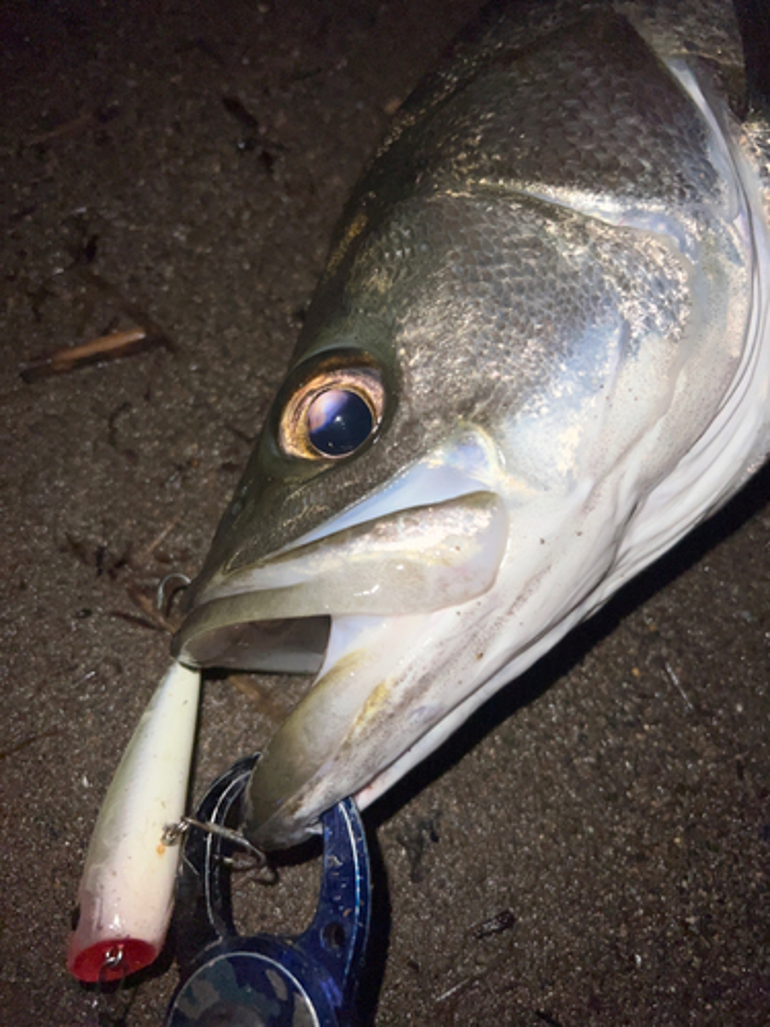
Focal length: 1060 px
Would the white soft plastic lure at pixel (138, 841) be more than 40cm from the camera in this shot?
no
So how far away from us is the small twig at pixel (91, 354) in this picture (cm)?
about 29.7cm
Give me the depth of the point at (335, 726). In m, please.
about 0.193m
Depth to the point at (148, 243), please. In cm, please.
about 30.6cm
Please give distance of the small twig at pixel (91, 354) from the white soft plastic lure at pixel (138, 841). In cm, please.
about 13.9cm
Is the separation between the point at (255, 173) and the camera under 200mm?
no
